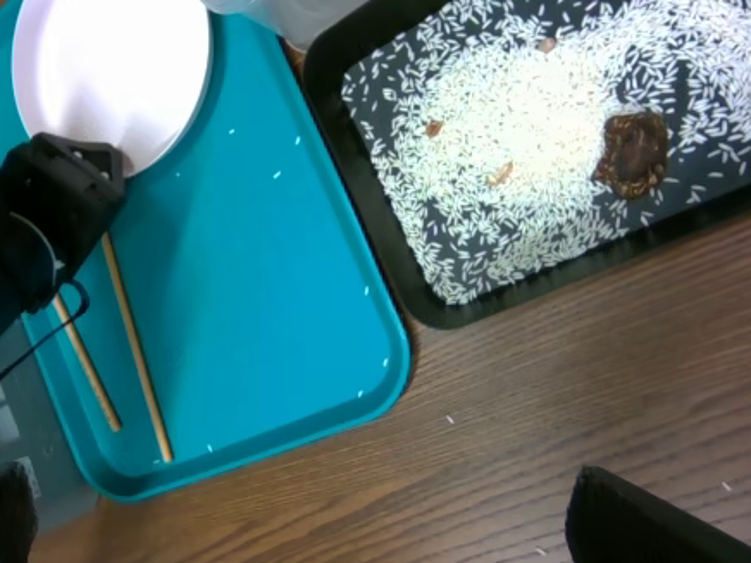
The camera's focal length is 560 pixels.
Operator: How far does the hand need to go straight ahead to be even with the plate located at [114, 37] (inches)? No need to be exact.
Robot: Approx. 15 inches.
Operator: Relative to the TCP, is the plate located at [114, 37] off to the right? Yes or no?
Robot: No.
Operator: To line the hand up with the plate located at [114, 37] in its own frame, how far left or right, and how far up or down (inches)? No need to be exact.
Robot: Left: 6 inches / up: 3 inches.
